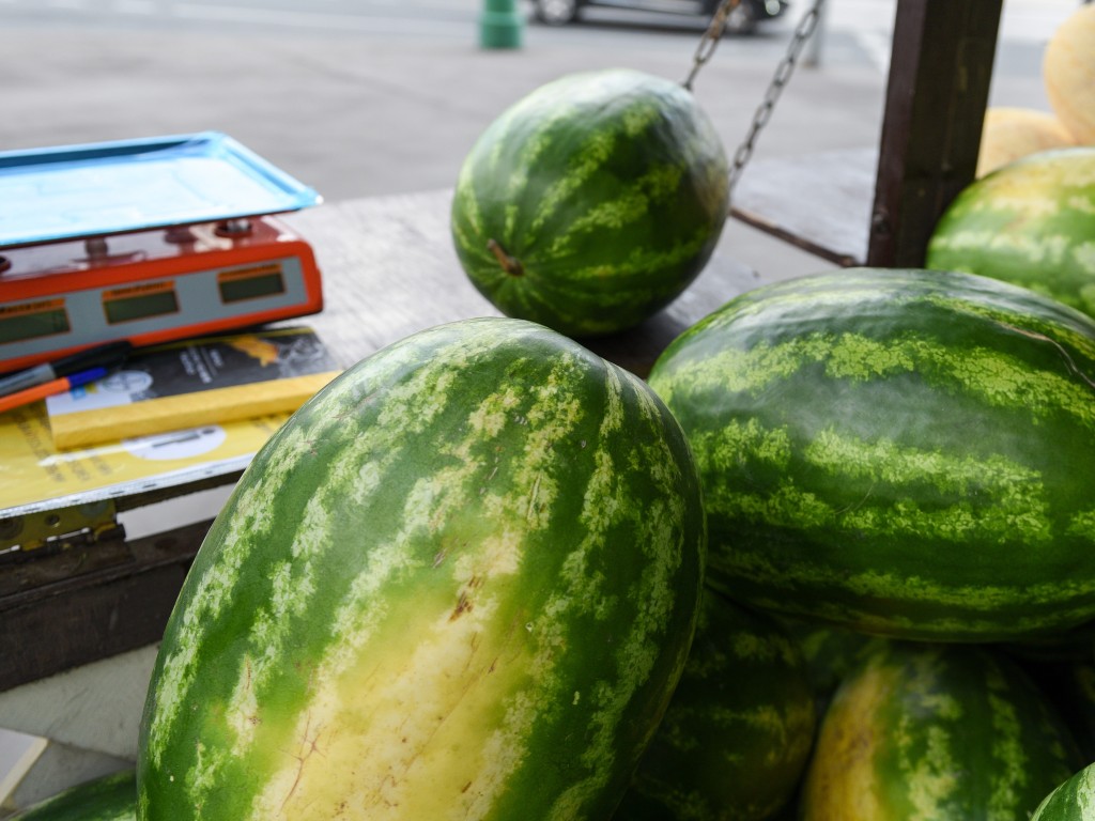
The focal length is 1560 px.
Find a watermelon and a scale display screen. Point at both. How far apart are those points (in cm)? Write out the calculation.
Watermelon: pixel (591, 200), depth ≈ 112.9 cm
Scale display screen: pixel (139, 303), depth ≈ 113.9 cm
Difference across the image ≈ 33.8 cm
Depth difference = 113.9 - 112.9 = 1.0 cm
Distance = sqrt(difference across the image^2 + depth difference^2) = sqrt(33.8^2 + 1.0^2) = 33.8 cm
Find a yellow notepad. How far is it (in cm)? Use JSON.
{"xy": [195, 386], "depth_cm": 111.0}
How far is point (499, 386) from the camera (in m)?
0.820
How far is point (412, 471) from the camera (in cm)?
79.3
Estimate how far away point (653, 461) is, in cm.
82.2
